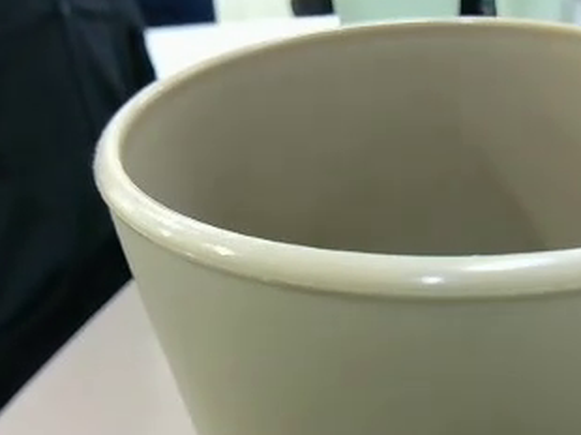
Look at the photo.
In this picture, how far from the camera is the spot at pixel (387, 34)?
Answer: 110 mm.
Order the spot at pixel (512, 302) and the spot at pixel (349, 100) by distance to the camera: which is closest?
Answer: The spot at pixel (512, 302).
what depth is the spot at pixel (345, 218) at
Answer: 119 mm.
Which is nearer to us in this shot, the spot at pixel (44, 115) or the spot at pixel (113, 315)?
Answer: The spot at pixel (113, 315).
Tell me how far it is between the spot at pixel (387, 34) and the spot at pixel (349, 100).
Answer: 13 mm.
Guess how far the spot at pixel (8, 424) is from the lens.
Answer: 336 mm.
